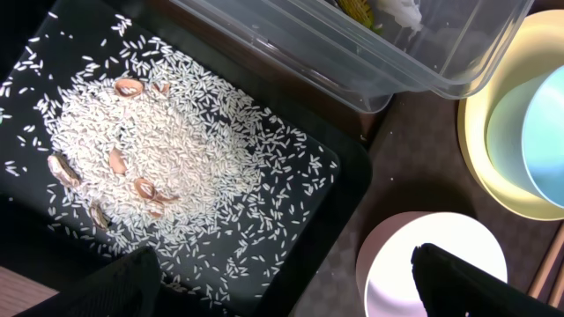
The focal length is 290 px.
Input: fingertips to the black tray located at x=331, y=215 under 350 mm?
a. Yes
b. No
Output: a. Yes
Input: Robot: what's my move to the light blue bowl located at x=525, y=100 in my own frame, on all axes?
a. left by 191 mm, up by 15 mm, forward by 151 mm
b. right by 191 mm, up by 15 mm, forward by 151 mm
Output: b. right by 191 mm, up by 15 mm, forward by 151 mm
